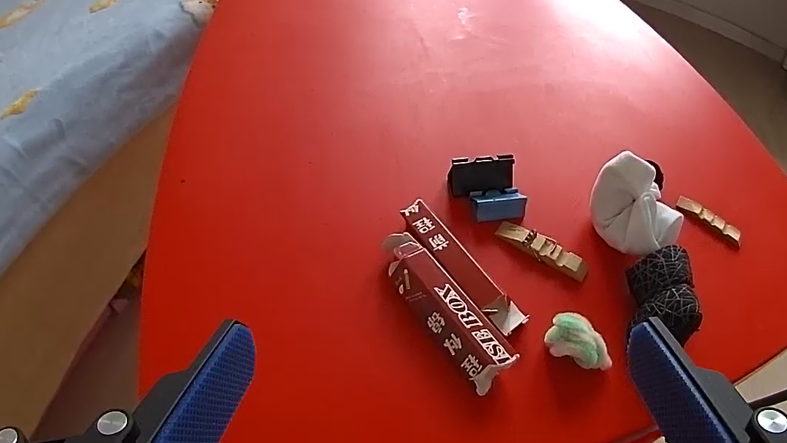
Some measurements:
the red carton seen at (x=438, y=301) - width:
27mm
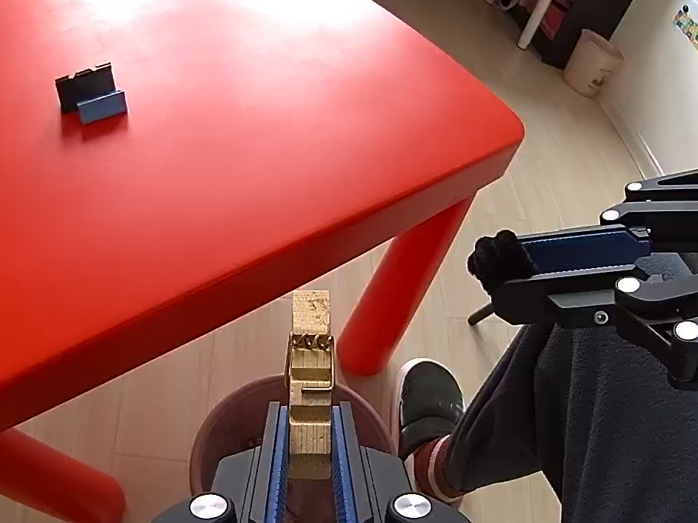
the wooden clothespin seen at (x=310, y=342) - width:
14mm
